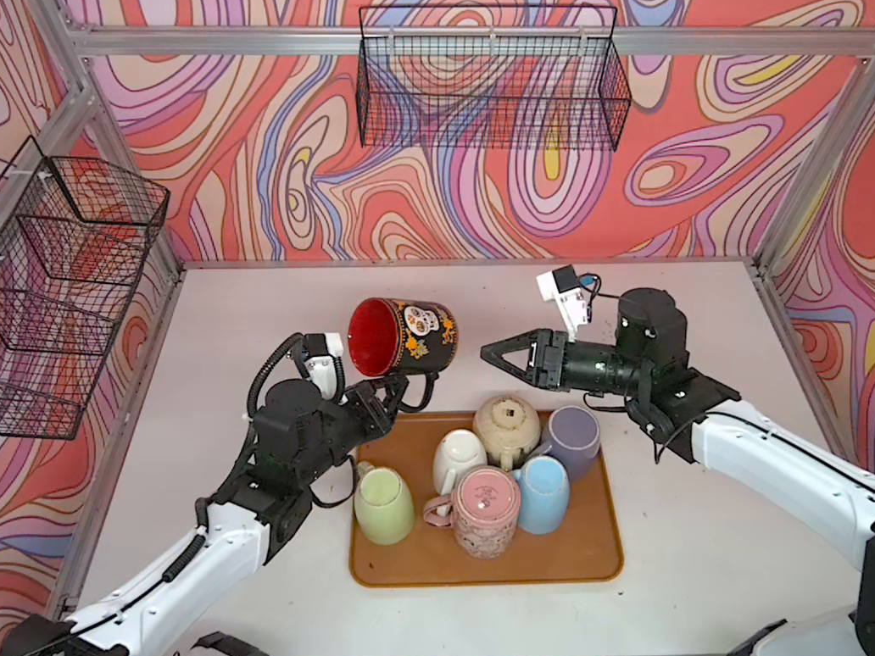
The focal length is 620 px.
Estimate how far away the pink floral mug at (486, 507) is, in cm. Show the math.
Edge pixels: (454, 538), (517, 476)
True size ≈ 11.5 cm
Size in the image = √((517 - 454)² + (538 - 476)²) = 88 px
Depth = focal length · true size / size in the image = 620 · 11.5 / 88 = 81.0 cm
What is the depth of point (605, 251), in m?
1.268
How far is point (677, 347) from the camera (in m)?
0.634
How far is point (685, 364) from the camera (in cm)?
65.4
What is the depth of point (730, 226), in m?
1.224
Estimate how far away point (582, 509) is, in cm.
90.8
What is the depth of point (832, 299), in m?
1.083
